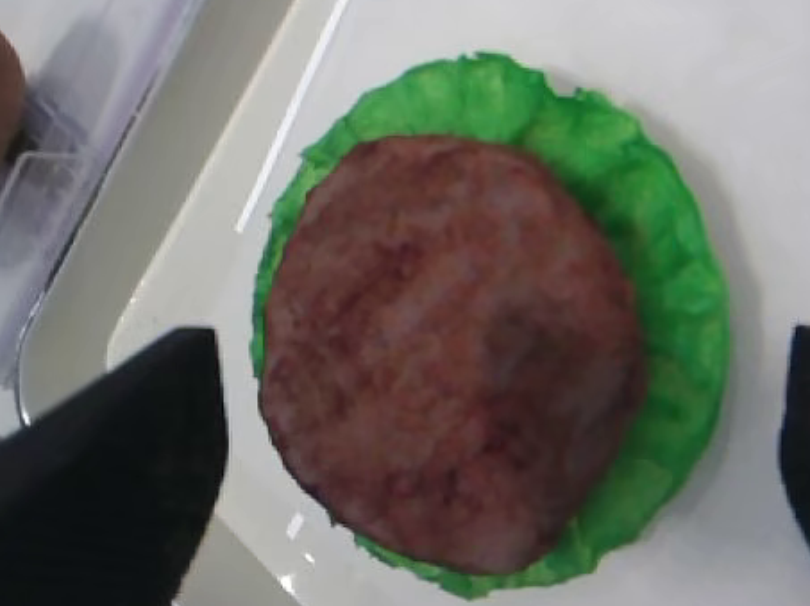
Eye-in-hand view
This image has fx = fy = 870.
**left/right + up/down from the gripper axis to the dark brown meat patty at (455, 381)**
left by 0.9cm / down by 2.7cm

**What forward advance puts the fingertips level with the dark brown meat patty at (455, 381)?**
4.1cm

